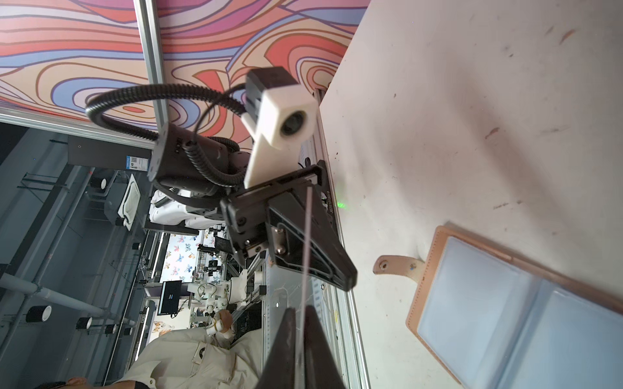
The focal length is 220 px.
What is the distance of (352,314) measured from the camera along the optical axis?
0.315m

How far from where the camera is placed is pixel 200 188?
8.21 inches

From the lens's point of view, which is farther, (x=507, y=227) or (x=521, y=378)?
(x=507, y=227)

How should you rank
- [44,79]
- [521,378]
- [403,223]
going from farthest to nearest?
[44,79]
[403,223]
[521,378]

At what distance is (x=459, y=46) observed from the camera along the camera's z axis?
0.692 ft

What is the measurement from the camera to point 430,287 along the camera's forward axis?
0.659 feet

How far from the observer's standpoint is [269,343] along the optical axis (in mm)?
656

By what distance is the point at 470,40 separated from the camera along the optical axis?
0.664ft

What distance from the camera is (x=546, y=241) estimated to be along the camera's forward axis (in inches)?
5.51

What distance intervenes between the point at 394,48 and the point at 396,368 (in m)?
0.372

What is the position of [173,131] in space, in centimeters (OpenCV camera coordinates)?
(-11.2, -5.2, 19.4)

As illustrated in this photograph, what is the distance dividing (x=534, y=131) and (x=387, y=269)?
0.155 metres

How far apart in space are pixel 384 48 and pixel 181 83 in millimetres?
470

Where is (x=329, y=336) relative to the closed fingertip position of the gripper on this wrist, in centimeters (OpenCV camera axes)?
(5.0, 17.0, 26.5)

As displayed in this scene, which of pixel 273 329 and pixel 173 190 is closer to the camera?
pixel 173 190

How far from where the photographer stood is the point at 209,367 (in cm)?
88.0

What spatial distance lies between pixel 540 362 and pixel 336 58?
0.539 m

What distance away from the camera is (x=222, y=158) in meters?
0.226

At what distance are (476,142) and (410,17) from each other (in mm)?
194

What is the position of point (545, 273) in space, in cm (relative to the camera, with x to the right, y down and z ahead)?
(15.7, 4.7, 13.9)

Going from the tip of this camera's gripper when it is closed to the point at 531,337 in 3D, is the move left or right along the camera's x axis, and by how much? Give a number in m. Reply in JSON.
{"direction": "right", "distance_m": 0.144}

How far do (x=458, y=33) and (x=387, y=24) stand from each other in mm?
137

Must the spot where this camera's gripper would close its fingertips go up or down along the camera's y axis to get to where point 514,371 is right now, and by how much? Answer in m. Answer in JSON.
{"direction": "down", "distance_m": 0.056}

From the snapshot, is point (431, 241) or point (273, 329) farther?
point (273, 329)

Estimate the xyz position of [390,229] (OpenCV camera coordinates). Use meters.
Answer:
(0.111, 0.042, 0.267)

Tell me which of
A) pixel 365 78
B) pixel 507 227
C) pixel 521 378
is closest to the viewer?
pixel 521 378

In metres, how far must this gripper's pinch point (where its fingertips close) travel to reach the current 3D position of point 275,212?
0.083
